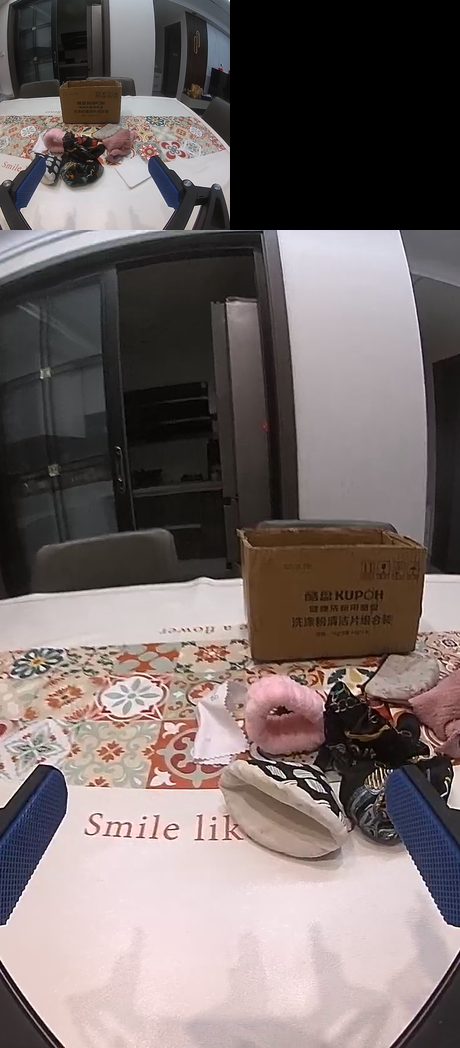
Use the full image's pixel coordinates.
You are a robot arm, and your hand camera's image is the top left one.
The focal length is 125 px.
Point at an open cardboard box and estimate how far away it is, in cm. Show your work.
Position in the image: (92, 104)
Edges: (60, 102), (121, 102)
Span in the image = 121 - 60 = 61 px
Real span ≈ 23.0 cm
Depth = focal length × real span / span in the image = 125 × 23.0 / 61 = 47.1 cm
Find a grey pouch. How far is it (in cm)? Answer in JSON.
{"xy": [106, 131], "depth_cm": 43.0}
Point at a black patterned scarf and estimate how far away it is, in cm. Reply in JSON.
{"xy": [82, 159], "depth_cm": 29.4}
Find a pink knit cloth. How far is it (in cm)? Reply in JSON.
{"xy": [119, 145], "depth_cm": 33.6}
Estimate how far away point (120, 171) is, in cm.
29.4
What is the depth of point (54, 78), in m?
1.68
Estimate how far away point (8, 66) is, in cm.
147.8
